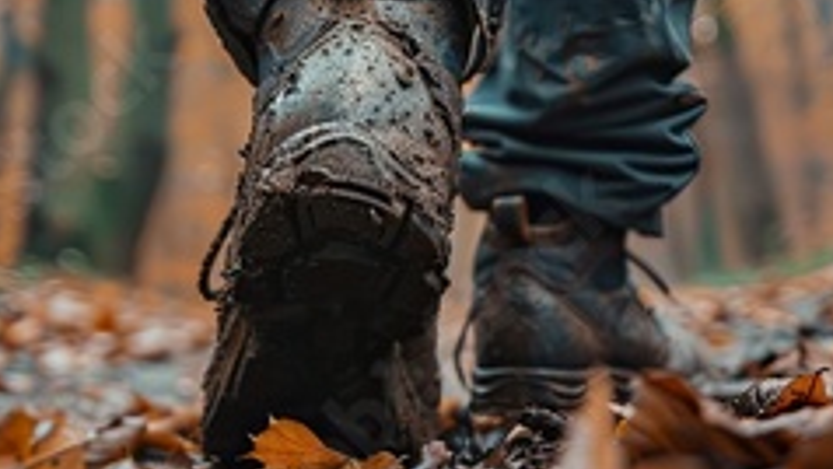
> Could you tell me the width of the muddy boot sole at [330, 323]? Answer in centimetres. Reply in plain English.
The estimated width of the muddy boot sole at [330, 323] is 11.3 cm.
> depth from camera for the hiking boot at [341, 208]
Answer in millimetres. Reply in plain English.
In this image, the depth of the hiking boot at [341, 208] is roughly 746 mm.
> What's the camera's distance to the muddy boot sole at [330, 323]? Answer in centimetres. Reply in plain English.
From the lens, the muddy boot sole at [330, 323] is about 81.9 cm away.
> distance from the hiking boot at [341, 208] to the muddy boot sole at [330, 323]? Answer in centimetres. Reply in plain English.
From the hiking boot at [341, 208] to the muddy boot sole at [330, 323] it is 8.9 cm.
